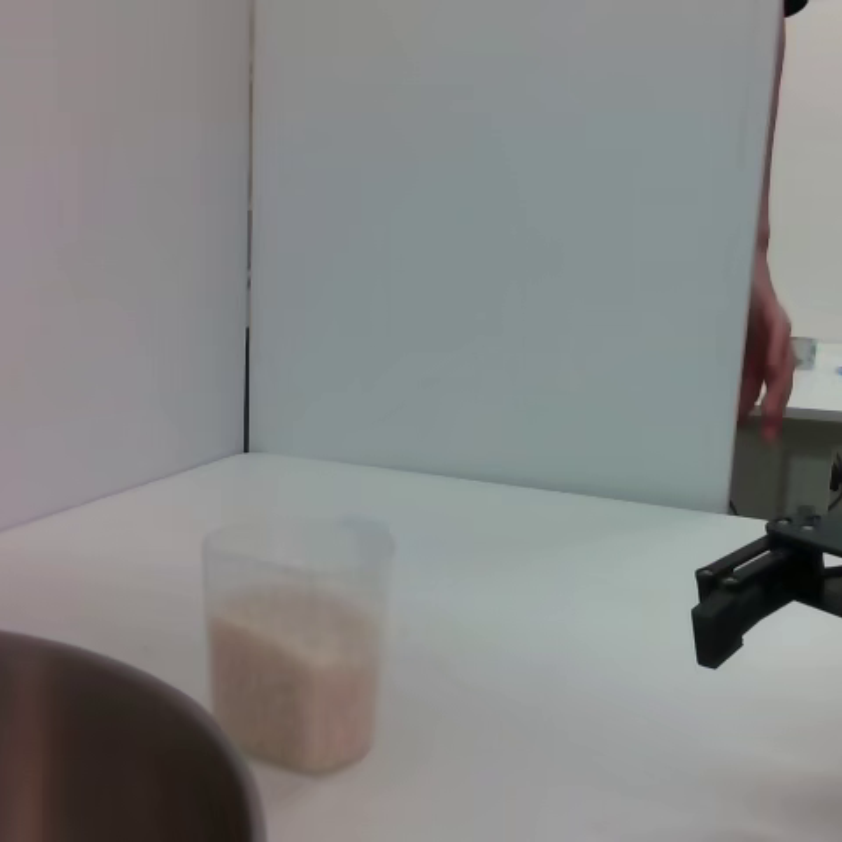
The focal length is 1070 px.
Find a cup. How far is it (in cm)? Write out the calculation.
Position in the image: (295, 588)
Edges: (209, 646), (381, 646)
Size in pixels = 381 - 209 = 172 px
Real size ≈ 6.2 cm
Depth = focal length * real size / size in pixels = 1070 * 6.2 / 172 = 38.6 cm
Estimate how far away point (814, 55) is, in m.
1.851
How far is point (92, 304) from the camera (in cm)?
70.4
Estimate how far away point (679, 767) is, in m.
0.402
